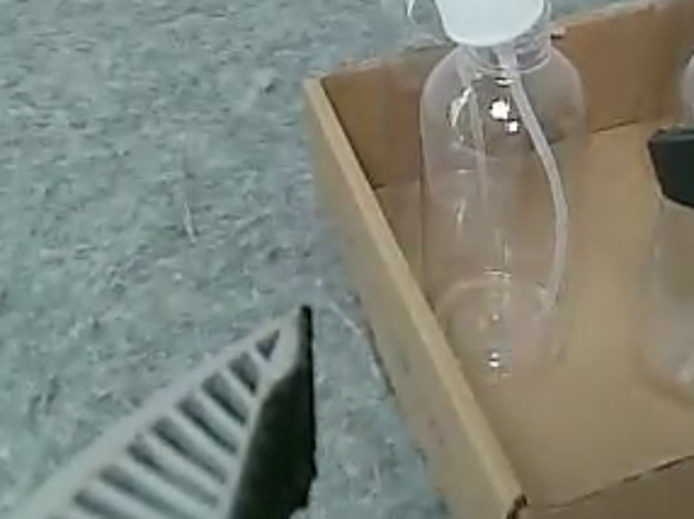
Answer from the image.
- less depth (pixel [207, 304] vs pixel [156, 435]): Pixel [156, 435]
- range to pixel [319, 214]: 0.319 m
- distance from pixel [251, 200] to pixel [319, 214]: 0.022 m
